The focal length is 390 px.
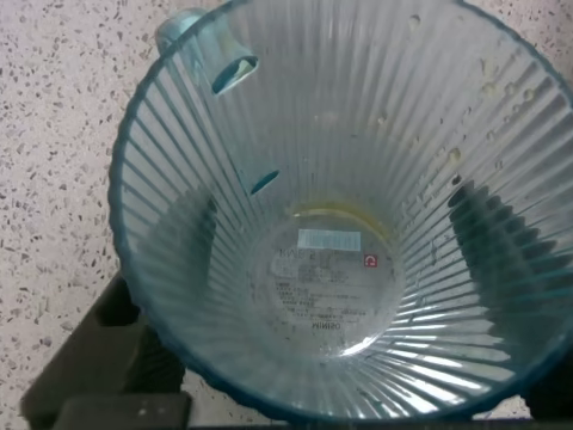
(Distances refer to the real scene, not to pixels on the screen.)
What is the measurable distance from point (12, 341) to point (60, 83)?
0.12 m

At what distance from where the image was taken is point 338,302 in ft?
0.48

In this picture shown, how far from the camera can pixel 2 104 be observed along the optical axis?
19.6cm

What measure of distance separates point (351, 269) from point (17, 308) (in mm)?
157

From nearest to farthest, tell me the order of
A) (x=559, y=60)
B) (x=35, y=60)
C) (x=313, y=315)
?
1. (x=313, y=315)
2. (x=559, y=60)
3. (x=35, y=60)

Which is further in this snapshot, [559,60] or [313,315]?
[559,60]

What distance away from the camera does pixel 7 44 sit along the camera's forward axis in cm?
19.9

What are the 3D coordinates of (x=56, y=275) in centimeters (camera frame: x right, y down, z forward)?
(-10.7, 2.8, 18.4)

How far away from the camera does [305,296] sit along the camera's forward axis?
0.15 meters

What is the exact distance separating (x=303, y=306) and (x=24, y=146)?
158 mm

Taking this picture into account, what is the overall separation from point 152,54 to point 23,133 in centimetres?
7.4

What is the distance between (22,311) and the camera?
184 mm

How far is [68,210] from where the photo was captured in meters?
0.19

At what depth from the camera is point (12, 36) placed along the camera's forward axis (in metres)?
0.20

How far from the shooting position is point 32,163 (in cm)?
19.1

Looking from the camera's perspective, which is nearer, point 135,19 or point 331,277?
point 331,277

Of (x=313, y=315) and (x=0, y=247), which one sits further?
(x=0, y=247)

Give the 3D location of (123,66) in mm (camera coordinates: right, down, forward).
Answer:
(-80, -74, 193)

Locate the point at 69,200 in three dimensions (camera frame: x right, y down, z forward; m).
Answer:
(-0.103, -0.007, 0.188)

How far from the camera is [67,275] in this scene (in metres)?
0.18

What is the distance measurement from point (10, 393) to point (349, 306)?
161 millimetres

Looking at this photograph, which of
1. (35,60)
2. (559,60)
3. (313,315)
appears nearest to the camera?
(313,315)

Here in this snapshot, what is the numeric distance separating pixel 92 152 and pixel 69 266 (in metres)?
0.06
